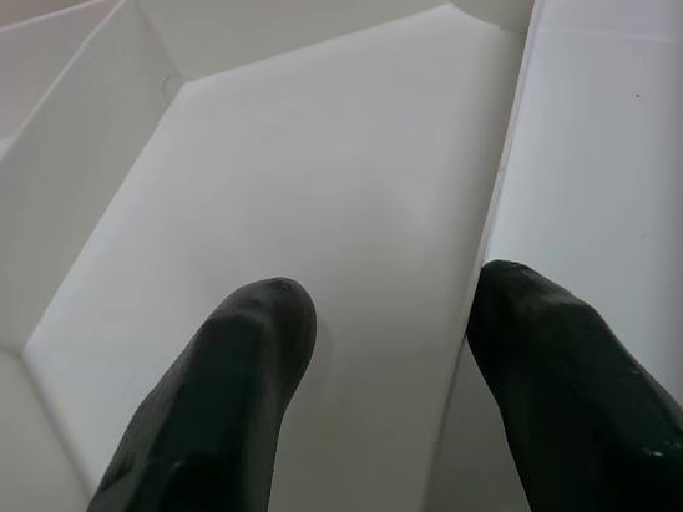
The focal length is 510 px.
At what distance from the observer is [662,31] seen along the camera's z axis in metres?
0.16

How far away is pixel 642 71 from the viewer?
0.510 feet

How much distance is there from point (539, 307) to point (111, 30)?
180 millimetres

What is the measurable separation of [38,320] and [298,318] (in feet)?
0.34

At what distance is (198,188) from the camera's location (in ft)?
0.56

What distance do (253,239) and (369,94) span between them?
0.223 ft

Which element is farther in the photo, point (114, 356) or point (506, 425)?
point (114, 356)

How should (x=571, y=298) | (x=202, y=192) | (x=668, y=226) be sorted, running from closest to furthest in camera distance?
(x=571, y=298), (x=668, y=226), (x=202, y=192)

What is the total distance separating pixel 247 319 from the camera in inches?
2.93

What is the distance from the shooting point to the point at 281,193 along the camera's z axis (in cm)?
15.8

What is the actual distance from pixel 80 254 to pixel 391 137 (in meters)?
0.11

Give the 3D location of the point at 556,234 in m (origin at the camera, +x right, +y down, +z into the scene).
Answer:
(0.054, -0.005, 0.126)

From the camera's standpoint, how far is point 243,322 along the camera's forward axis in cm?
7.4

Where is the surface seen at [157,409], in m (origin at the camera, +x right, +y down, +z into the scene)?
(-0.023, 0.019, 0.063)

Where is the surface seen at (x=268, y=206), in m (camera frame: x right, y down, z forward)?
(-0.022, -0.015, 0.156)

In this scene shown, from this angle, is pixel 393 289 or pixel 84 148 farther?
pixel 84 148

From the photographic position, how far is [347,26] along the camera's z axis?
19.5 cm

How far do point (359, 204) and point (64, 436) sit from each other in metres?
0.10

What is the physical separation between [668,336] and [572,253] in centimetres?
2.8

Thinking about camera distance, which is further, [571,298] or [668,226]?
[668,226]

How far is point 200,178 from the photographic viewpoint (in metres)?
0.17

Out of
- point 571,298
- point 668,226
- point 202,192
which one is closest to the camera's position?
point 571,298

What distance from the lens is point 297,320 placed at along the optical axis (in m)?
0.09
